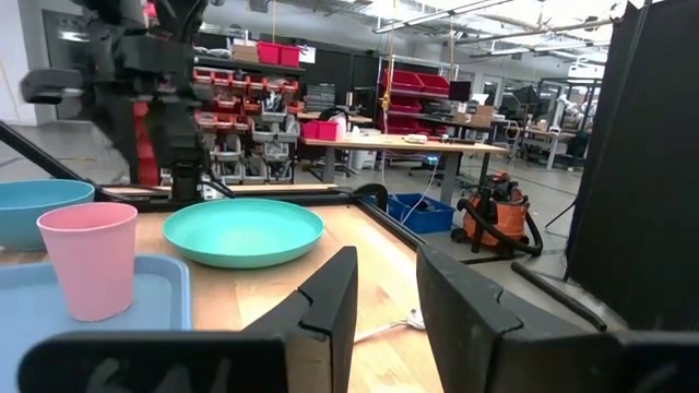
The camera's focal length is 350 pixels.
**Question:** Give me the longest visible dimension of the pink cup.
**Answer:** approx. 12.6 centimeters

**Question:** What depth would a depth sensor at the camera report for the pink cup?
**Answer:** approx. 32.8 centimeters

